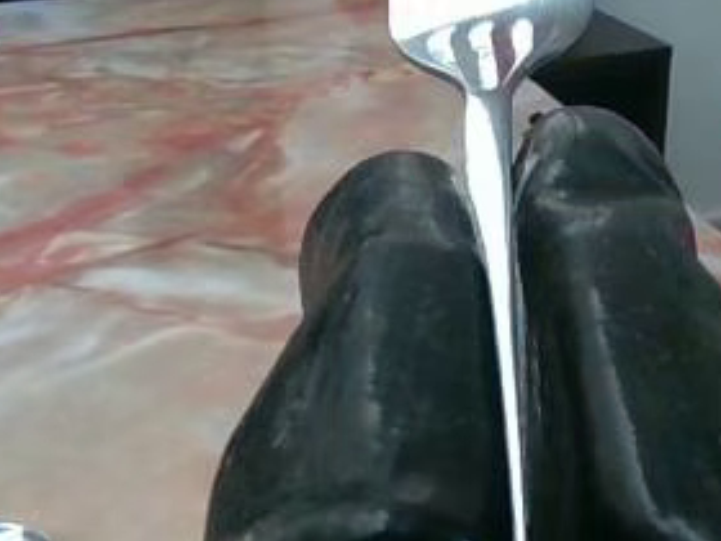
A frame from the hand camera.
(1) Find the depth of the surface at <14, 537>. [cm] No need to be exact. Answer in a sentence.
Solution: The estimated depth of the surface at <14, 537> from the camera is 24cm.
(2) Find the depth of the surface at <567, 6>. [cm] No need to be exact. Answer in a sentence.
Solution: The estimated depth of the surface at <567, 6> from the camera is 11cm.
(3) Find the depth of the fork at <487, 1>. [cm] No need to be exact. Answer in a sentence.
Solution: The estimated depth of the fork at <487, 1> from the camera is 11cm.
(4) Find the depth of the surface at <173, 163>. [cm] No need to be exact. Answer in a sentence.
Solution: The estimated depth of the surface at <173, 163> from the camera is 50cm.
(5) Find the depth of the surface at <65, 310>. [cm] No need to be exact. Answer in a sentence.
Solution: The estimated depth of the surface at <65, 310> from the camera is 38cm.
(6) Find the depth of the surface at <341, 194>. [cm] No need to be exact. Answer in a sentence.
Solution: The estimated depth of the surface at <341, 194> from the camera is 9cm.
